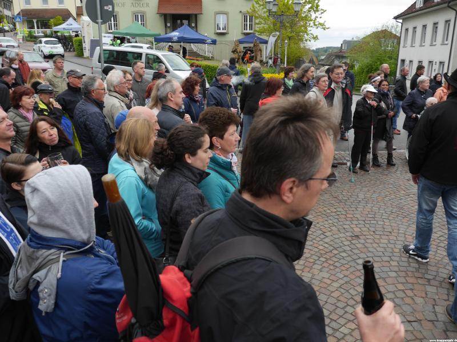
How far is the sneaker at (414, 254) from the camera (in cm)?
388.5
